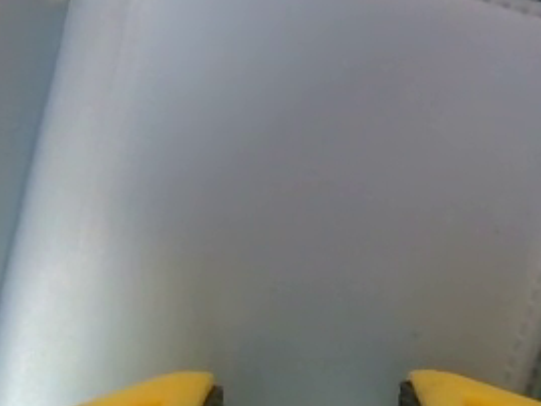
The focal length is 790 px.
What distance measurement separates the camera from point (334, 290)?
0.094m

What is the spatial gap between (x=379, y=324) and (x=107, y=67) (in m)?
0.044

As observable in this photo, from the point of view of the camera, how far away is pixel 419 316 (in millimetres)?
94

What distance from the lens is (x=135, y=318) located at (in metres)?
0.098

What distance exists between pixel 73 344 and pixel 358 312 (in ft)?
0.115

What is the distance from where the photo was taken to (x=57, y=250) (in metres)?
0.097

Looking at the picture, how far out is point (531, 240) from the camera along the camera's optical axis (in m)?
0.090

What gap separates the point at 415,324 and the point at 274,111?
0.099ft

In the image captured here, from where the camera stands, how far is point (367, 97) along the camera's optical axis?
0.286ft

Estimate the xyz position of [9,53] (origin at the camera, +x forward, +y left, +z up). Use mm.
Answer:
(92, 31, 18)

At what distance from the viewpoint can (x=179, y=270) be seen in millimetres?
96

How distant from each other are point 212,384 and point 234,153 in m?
0.026

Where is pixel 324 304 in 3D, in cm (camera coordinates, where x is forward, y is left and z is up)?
(9.4, -0.6, -1.2)

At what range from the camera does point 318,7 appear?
8.6 cm

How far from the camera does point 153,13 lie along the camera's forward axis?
3.46 inches

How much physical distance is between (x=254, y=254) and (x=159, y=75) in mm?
24

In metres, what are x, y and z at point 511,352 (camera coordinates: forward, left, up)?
(0.094, -0.029, -0.018)
